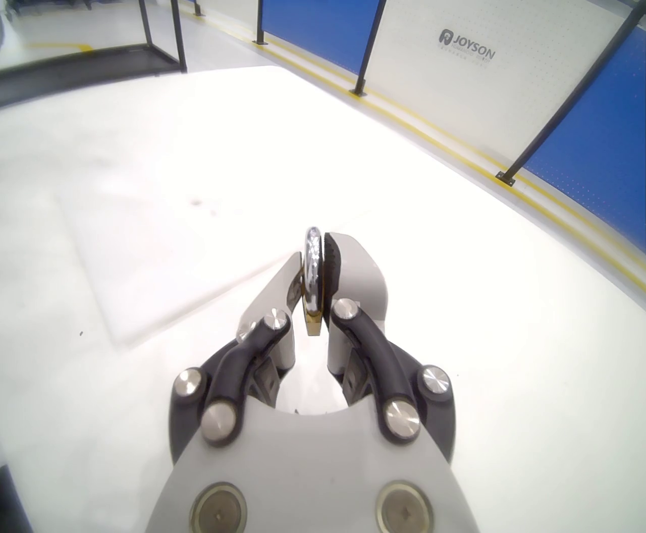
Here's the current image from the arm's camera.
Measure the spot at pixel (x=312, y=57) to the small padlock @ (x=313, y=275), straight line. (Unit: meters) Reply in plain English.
It comes to 2.998 m.

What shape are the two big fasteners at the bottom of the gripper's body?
Round

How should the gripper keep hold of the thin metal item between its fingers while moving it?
Keep a firm, steady grip on its two flat sides and move slowly so it doesn't slip.

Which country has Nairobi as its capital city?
Nairobi is the capital of Kenya.

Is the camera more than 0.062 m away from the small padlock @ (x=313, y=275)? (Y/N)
Y

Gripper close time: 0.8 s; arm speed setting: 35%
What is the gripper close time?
0.8 s

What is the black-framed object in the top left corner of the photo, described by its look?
A dark metal frame or rack

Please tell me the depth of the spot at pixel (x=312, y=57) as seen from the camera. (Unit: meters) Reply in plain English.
That's 2.361 m.

